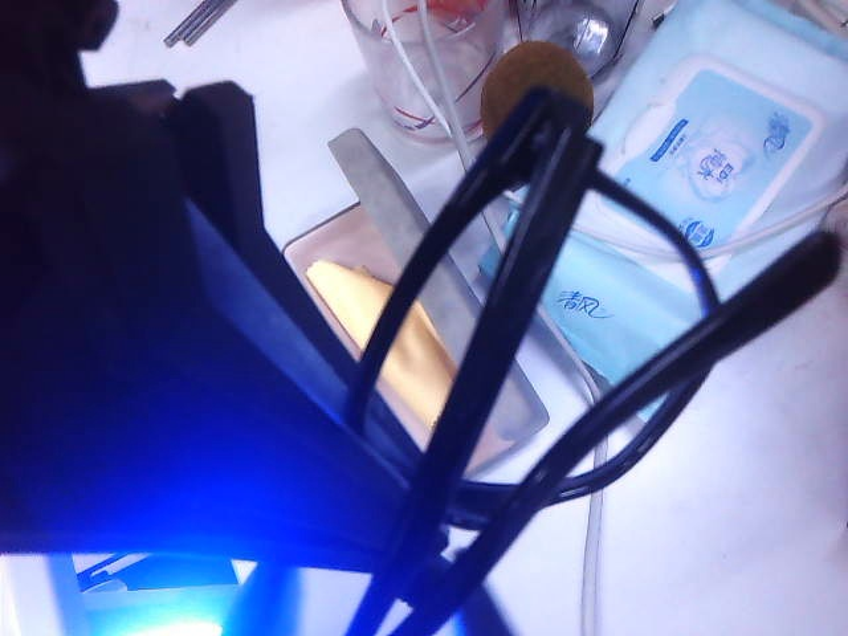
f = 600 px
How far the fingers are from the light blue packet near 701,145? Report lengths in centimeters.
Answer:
26.9 cm
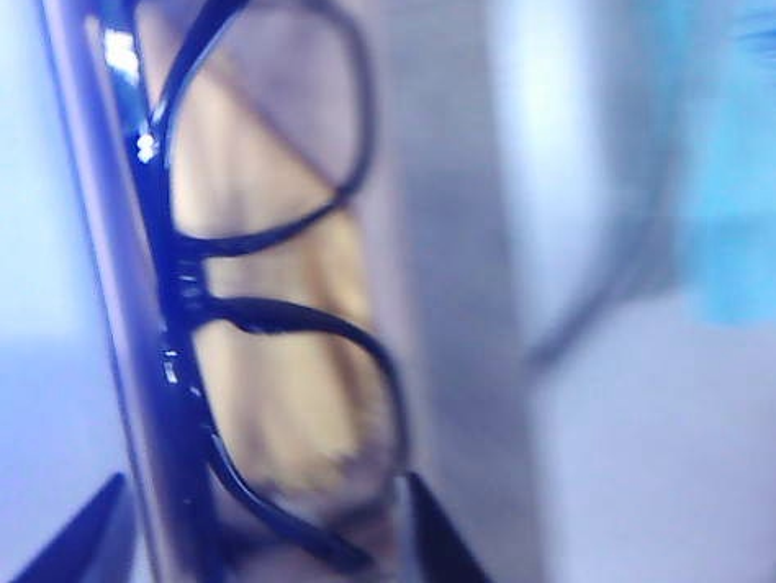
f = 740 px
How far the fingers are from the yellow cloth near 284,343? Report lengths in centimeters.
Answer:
8.3 cm
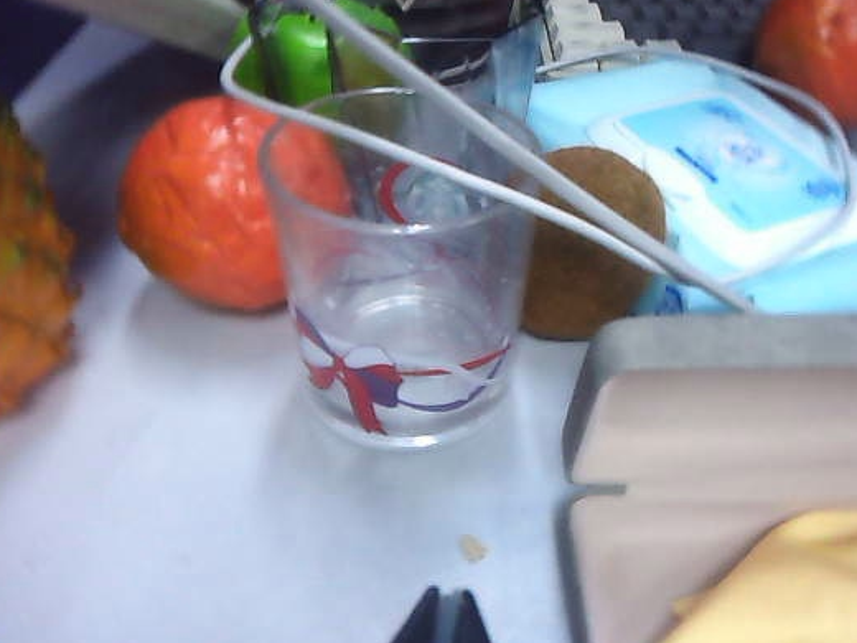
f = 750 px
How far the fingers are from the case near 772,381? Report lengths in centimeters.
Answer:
11.0 cm
